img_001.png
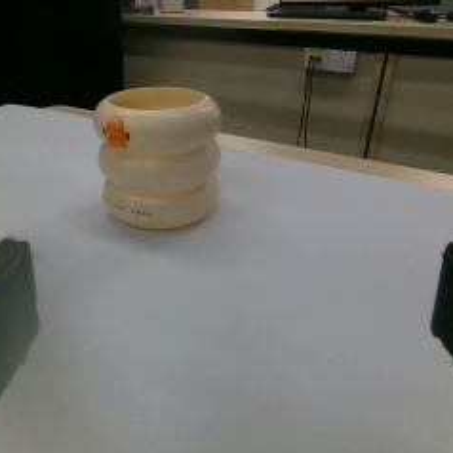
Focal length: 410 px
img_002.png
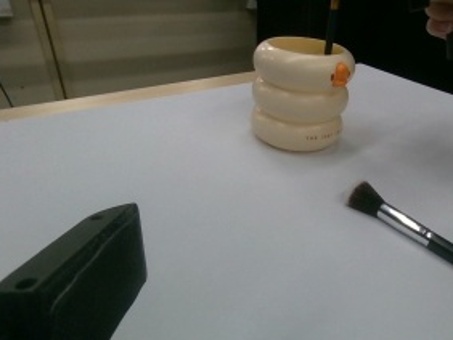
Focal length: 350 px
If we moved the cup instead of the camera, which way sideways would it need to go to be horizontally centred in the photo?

left

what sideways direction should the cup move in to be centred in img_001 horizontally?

right

